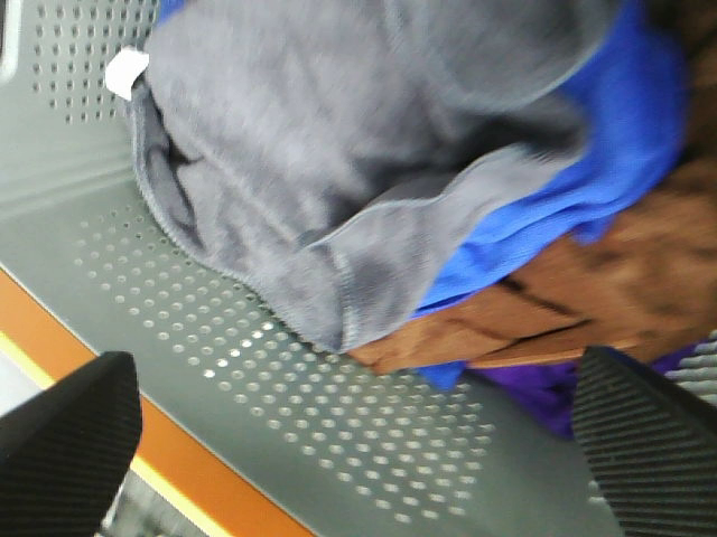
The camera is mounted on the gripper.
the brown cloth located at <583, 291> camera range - 248 millimeters.
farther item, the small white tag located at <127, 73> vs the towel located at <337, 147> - The small white tag.
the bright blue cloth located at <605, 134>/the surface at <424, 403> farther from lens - The surface at <424, 403>.
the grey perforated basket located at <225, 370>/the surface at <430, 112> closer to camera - The surface at <430, 112>.
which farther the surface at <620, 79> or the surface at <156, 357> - The surface at <156, 357>.
